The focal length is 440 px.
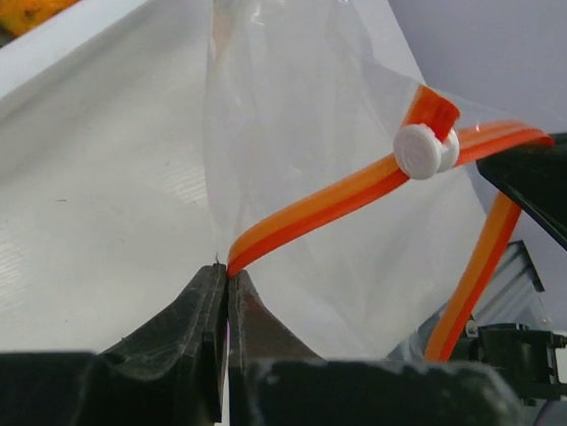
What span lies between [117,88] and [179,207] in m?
0.131

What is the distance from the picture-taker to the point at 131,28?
44.5cm

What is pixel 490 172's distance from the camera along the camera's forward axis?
19.8cm

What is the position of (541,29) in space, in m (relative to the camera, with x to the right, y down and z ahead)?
(0.351, -0.252, 0.644)

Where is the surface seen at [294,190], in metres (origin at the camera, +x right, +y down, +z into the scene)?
(0.012, -0.027, 0.523)

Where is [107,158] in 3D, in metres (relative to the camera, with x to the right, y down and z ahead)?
(-0.164, -0.051, 0.398)

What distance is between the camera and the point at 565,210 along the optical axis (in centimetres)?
19.2

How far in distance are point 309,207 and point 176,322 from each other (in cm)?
5.5

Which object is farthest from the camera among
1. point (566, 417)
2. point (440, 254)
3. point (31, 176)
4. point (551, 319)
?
point (551, 319)

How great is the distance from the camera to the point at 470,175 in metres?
0.749

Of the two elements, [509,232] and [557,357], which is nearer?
[509,232]

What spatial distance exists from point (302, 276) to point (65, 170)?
0.883 ft

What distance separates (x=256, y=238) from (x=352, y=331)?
421mm

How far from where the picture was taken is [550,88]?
662 millimetres

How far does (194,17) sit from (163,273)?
0.292 m

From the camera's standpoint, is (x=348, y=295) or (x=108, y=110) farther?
(x=348, y=295)

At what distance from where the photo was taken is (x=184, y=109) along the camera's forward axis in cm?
46.0

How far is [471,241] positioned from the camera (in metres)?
0.704

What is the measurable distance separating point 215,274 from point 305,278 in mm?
375

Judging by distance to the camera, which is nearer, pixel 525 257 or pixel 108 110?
pixel 108 110

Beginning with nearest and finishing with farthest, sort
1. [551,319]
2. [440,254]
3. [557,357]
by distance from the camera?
1. [557,357]
2. [440,254]
3. [551,319]

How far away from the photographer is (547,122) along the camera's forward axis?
67.9 centimetres

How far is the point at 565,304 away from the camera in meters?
0.772
